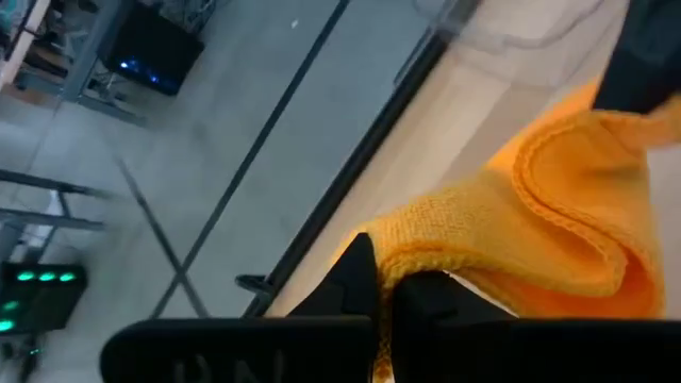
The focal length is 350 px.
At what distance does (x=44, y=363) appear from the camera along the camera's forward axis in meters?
2.825

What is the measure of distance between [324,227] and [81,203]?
11.377 feet

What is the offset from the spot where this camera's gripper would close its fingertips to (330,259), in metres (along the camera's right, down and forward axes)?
(-0.028, 0.069, 0.363)

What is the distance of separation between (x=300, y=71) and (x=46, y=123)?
3685mm

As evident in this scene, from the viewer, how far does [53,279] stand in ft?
8.392

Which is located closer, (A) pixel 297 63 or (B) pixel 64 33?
(A) pixel 297 63

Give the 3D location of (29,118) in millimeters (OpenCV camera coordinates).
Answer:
(-3520, -854, 3815)

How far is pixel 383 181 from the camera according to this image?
453mm

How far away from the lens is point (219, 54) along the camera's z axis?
238.4cm

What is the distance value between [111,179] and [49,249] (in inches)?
30.64

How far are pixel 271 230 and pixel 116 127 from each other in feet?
7.303

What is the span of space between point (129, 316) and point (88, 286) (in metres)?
0.688

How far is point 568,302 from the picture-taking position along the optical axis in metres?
0.106

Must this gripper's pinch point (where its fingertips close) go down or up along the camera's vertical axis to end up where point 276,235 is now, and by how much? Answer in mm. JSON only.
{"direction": "down", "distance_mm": 185}

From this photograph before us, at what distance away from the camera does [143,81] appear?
241.7 cm

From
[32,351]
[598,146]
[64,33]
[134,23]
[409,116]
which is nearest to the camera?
[598,146]

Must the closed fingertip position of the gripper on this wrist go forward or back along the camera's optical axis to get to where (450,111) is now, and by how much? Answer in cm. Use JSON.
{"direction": "forward", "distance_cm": 31.3}

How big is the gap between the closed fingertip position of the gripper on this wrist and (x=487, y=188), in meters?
0.042

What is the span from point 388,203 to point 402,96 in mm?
141

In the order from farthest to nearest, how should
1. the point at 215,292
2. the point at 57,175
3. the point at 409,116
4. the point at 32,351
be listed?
the point at 57,175, the point at 32,351, the point at 215,292, the point at 409,116

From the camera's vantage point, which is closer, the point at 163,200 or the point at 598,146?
the point at 598,146

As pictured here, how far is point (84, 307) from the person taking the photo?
8.746 feet

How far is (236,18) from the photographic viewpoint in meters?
2.367

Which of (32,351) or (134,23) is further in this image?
(32,351)

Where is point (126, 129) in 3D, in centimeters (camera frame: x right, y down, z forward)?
(-185.8, -56.0, 291.7)

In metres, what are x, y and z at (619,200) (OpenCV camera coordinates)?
(0.093, 0.002, 0.115)

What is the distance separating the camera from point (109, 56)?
87.48 inches
